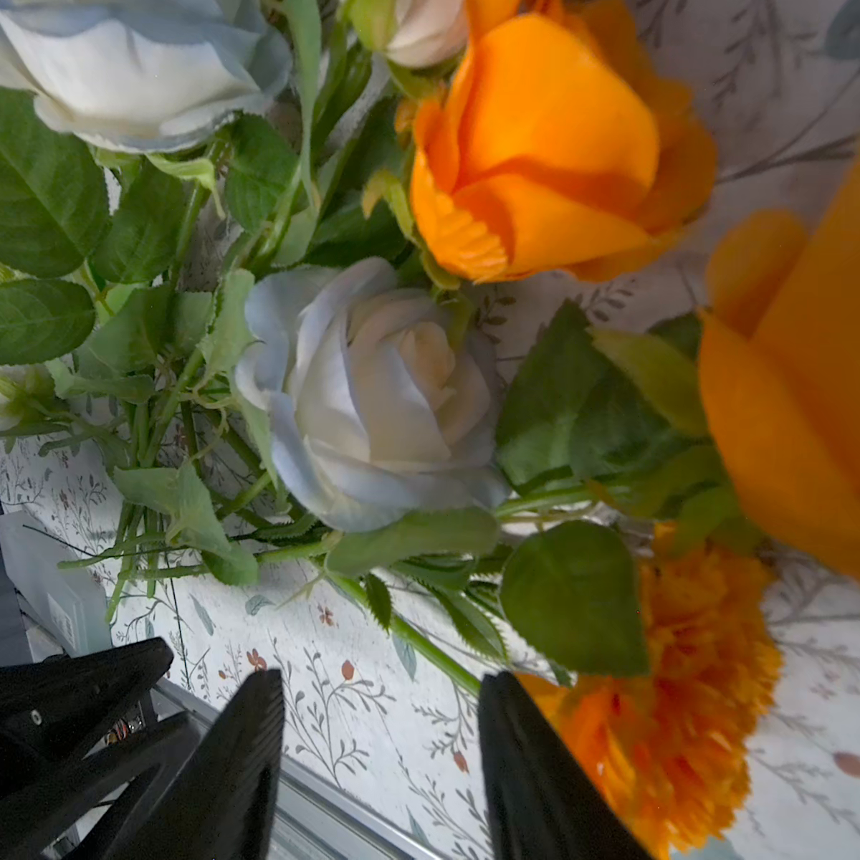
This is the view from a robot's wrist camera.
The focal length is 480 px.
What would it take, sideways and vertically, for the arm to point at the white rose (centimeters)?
Left by 0.4 centimeters, up by 4.1 centimeters.
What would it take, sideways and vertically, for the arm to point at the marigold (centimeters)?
Right by 6.2 centimeters, down by 1.0 centimeters.
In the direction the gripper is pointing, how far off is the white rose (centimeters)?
4.0 centimeters.
